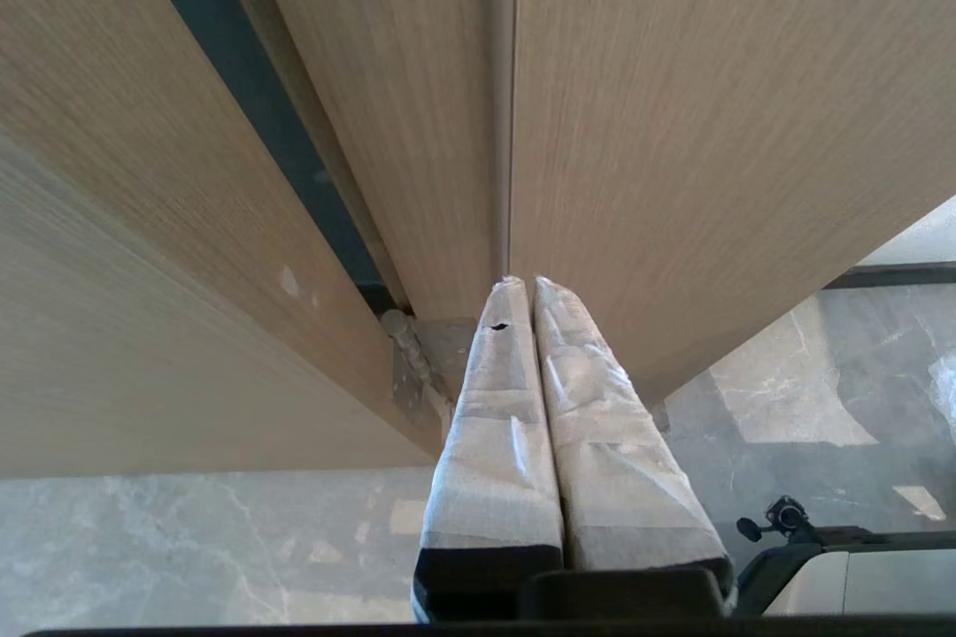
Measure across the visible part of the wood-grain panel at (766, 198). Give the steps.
Physical span ≈ 17.4 cm
Edges: (513, 198), (945, 198)
Span in pixels = 945 − 513 = 432 px
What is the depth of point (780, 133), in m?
0.19
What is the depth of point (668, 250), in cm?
27.6
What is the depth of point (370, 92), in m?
0.18
